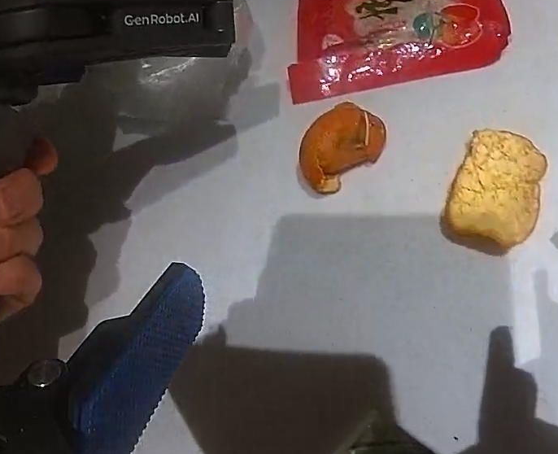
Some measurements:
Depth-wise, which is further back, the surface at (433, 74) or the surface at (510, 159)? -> surface at (433, 74)
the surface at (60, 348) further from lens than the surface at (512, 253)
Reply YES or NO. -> YES
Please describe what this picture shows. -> The picture shows a white surface with two pieces of what appears to be orange citrus peel, a red plastic wrapper, a black gripper with a blue textured finger, and part of a person's hand at the left edge.
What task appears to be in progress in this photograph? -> A gripper appears to be in use for clearing or picking up scraps, such as pieces of peel and packaging, from a white surface.
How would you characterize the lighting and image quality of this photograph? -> The lighting is uneven, with strong dark shadows cast across the pale surface, and the image is slightly soft.
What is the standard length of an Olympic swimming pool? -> An Olympic swimming pool is 50 metres long.
